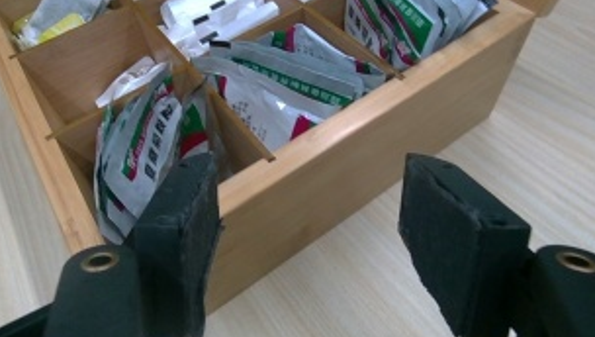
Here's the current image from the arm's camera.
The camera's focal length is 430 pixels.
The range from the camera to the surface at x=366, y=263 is 9 inches.
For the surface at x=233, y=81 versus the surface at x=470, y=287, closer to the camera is the surface at x=470, y=287.
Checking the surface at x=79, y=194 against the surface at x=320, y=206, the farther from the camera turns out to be the surface at x=320, y=206.
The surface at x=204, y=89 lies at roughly 7 inches from the camera.
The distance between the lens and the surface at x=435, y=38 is 8 inches.
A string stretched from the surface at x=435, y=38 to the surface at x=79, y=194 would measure 7 inches.
